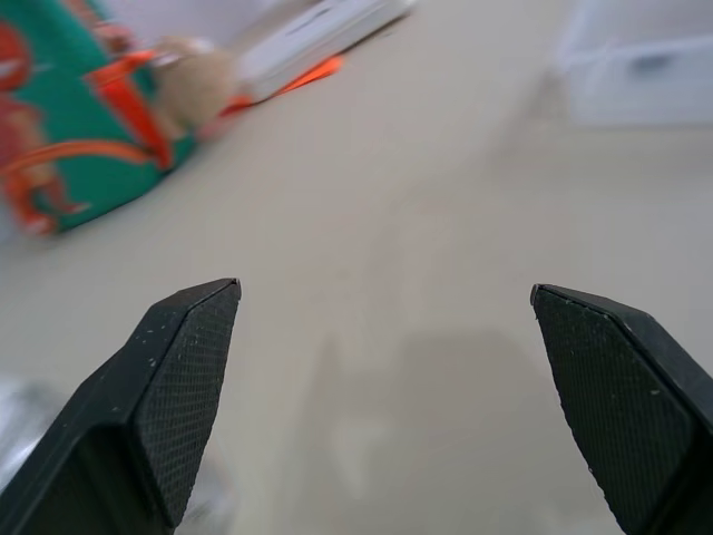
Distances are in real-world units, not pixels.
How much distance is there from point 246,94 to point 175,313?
39.7cm

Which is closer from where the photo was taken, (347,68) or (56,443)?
(56,443)

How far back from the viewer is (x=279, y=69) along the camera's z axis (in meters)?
0.428

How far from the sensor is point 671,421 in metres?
0.060

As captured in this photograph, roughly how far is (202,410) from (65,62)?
1.299ft

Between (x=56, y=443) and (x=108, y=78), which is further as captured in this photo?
(x=108, y=78)

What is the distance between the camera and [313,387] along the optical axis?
0.193 meters

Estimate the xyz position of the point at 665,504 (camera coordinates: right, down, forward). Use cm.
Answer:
(4.4, 3.3, 6.1)

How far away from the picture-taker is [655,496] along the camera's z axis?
0.063 m

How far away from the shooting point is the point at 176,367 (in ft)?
0.221

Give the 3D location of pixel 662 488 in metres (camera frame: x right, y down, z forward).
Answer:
(0.044, 0.031, 0.062)

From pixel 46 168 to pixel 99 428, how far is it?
1.398 feet

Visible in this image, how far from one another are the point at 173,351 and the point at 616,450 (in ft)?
0.238

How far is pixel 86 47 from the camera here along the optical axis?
0.354 meters

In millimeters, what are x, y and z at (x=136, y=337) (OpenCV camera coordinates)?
(-35, 11, 69)

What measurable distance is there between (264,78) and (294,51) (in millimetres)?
42

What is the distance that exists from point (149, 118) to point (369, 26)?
0.234m

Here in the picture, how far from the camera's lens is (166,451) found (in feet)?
0.210

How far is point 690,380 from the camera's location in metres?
0.062

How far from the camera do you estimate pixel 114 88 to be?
0.369 meters
